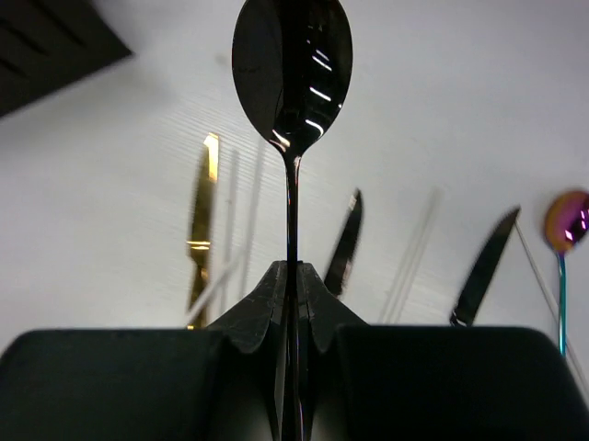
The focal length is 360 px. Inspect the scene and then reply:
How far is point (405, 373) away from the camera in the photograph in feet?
0.103

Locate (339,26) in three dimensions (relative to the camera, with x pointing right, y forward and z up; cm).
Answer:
(1.5, 11.6, 6.2)

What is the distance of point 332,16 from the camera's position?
4.50 inches

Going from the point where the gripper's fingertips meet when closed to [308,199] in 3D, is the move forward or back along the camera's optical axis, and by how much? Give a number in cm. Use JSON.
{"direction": "forward", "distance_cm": 18.2}

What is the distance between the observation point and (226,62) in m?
0.357

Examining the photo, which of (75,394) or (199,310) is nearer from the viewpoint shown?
(75,394)

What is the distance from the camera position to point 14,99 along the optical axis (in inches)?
13.73

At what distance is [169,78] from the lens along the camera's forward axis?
35.9 centimetres

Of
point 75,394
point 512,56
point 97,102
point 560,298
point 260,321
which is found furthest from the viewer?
point 97,102

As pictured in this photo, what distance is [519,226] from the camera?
31.4 cm

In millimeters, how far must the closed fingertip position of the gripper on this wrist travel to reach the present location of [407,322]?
201

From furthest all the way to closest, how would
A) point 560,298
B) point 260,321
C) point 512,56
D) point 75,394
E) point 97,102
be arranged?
point 97,102 > point 512,56 > point 560,298 > point 260,321 > point 75,394

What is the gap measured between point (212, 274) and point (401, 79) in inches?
9.98

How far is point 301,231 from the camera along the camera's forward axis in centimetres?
32.7

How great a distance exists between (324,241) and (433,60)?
20.1 centimetres

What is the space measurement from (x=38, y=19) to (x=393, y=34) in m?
0.307

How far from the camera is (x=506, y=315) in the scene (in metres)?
0.305

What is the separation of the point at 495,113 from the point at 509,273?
0.145 metres

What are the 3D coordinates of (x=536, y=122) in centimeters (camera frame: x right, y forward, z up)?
(22.3, 32.6, 8.8)

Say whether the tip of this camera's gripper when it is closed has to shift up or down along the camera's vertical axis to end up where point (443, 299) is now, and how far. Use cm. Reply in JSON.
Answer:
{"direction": "down", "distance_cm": 4.9}

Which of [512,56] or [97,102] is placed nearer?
[512,56]

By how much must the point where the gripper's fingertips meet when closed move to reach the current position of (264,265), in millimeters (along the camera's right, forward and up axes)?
(-24, 178, -21)

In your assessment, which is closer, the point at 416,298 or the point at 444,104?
the point at 416,298

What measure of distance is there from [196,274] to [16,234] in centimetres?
18.5

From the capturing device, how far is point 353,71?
34.6cm

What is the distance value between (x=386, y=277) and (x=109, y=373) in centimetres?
30.5

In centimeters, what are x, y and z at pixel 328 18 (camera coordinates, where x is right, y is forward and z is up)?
(1.2, 11.4, 6.4)
